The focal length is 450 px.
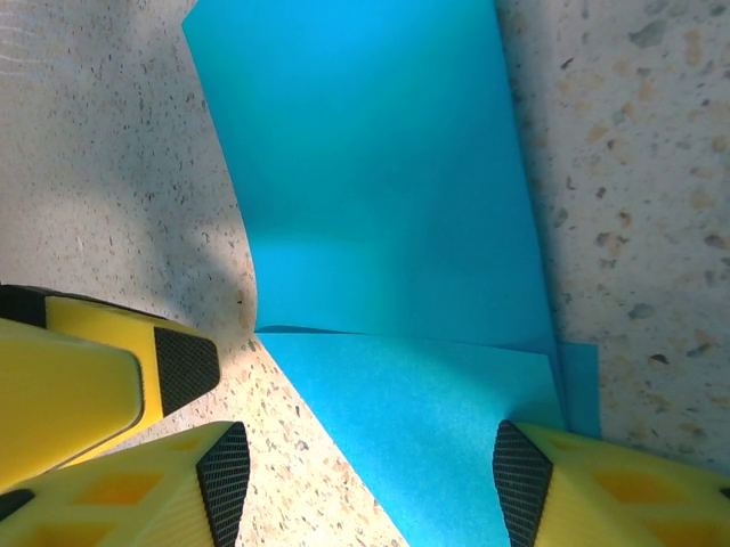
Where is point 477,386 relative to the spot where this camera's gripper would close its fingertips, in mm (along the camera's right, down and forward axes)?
(23, -11, 3)

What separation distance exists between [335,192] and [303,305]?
0.121ft

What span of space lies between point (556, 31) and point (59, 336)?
11.0 cm

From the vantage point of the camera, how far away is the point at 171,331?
0.450 feet

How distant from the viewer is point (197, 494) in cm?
6.8

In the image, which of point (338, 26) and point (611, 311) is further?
point (338, 26)

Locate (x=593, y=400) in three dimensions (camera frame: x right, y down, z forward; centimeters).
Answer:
(4.2, 2.2, 8.1)

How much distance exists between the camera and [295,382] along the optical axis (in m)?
0.142

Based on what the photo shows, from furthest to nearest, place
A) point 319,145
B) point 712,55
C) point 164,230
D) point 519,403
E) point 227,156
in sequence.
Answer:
point 164,230 > point 227,156 > point 319,145 > point 519,403 > point 712,55

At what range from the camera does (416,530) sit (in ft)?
0.381

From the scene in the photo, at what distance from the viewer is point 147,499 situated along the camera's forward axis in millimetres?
61

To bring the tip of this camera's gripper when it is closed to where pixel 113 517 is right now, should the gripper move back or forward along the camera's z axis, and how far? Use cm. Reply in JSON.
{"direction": "back", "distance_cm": 3.6}

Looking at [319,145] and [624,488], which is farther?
[319,145]

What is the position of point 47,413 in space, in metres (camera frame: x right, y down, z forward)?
(-0.058, 0.024, 0.080)

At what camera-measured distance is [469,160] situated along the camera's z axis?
0.089 metres

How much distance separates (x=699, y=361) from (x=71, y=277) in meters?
0.351

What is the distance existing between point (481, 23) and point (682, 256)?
0.177 feet

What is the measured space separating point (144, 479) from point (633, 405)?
0.082 m

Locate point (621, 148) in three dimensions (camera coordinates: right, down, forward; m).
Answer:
(0.041, -0.021, 0.072)

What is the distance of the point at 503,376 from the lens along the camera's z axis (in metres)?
0.092

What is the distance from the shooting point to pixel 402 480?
4.60 inches

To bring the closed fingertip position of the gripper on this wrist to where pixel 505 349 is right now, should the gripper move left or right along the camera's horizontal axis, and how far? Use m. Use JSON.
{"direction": "right", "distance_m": 0.027}

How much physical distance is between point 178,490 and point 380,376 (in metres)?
0.061

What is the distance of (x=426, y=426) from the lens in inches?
4.26

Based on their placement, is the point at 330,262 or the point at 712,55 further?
the point at 330,262

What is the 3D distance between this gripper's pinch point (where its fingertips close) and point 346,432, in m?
0.038

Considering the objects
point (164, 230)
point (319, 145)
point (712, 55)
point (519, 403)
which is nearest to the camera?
point (712, 55)
